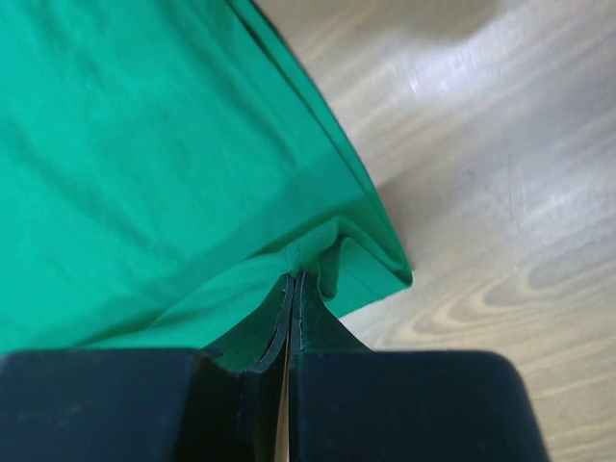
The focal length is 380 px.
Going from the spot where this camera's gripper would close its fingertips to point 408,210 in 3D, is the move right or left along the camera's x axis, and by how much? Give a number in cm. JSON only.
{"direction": "right", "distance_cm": 5.7}

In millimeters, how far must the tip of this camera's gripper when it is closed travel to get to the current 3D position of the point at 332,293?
68

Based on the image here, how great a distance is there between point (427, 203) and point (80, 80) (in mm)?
214

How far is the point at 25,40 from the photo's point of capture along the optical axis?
226mm

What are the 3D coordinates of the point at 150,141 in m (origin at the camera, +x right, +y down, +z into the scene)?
(-0.095, -0.055, 0.225)

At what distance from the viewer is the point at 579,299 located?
190 mm

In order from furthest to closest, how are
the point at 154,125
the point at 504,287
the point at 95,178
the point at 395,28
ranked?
the point at 95,178, the point at 154,125, the point at 504,287, the point at 395,28

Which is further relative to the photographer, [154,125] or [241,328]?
[154,125]

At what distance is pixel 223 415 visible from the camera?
0.042 metres

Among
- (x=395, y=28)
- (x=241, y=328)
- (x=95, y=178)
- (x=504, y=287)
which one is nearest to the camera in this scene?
(x=241, y=328)

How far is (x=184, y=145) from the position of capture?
220 mm

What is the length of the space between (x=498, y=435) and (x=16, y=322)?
0.370m

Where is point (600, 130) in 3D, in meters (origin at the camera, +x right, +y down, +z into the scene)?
(0.130, -0.046, 0.168)

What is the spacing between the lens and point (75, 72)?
224 millimetres

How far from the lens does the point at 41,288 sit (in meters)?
0.282

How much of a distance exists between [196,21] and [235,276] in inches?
5.63

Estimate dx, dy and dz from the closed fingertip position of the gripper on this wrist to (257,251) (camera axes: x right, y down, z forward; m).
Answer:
(-0.026, -0.009, 0.079)

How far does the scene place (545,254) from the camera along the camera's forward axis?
188mm

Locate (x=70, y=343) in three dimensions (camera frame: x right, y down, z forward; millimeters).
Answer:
(-186, 85, 293)

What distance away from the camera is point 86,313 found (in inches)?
10.95

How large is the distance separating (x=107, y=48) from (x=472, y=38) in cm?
19.5

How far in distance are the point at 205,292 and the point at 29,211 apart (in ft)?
0.465

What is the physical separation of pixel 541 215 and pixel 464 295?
56 millimetres

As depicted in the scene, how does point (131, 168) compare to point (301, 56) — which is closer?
point (301, 56)

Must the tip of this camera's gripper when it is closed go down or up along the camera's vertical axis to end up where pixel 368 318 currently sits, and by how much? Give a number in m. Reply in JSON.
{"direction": "down", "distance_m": 0.030}

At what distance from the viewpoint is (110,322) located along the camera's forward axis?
10.90 inches

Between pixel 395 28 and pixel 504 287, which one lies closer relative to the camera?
pixel 395 28
